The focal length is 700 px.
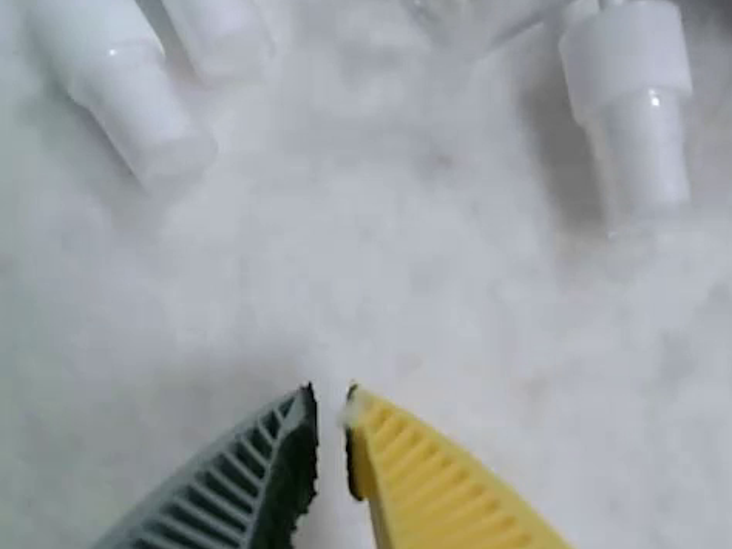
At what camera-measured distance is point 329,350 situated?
0.507 feet

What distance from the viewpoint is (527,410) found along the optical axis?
0.494ft

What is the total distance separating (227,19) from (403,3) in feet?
0.14

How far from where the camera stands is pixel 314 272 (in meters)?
0.16

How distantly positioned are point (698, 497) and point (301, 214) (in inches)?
4.11

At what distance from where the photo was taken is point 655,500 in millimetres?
146

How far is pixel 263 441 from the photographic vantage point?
0.373 feet

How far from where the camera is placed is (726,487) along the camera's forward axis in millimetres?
146

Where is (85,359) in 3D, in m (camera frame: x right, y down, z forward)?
(-0.063, 0.019, 0.157)

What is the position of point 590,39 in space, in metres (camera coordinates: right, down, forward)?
(0.045, -0.047, 0.140)

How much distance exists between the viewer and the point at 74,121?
6.55 inches

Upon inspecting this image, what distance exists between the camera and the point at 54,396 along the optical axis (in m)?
0.16

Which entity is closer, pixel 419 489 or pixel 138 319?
pixel 419 489

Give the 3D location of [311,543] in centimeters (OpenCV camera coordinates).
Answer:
(-1.2, 5.7, 14.7)

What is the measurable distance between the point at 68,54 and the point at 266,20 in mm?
46

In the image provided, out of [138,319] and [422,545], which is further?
[138,319]

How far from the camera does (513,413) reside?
0.15m

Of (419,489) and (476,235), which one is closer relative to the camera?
(419,489)

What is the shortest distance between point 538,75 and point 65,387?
12.8 centimetres

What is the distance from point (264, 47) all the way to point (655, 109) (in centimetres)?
8.7

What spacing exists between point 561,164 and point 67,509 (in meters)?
0.13
